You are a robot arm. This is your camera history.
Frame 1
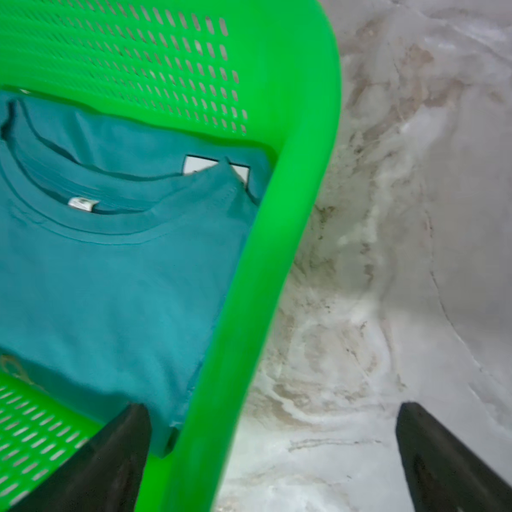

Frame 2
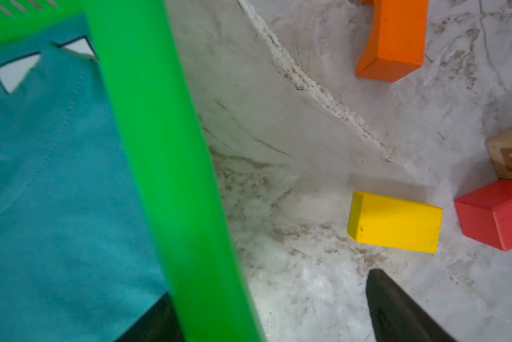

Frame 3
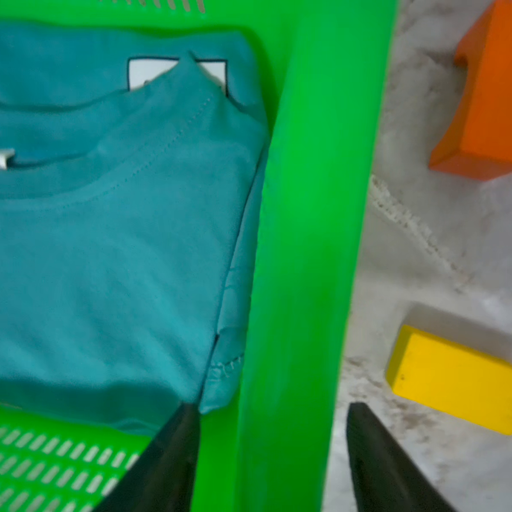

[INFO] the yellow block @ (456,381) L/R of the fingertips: right
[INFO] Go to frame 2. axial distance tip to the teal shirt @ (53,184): 3.3 cm
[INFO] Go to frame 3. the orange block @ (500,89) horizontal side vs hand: right
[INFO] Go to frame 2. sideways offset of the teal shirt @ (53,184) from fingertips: left 12.7 cm
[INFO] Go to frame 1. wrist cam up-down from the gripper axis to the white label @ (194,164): up 5.2 cm
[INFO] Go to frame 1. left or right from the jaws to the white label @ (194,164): left
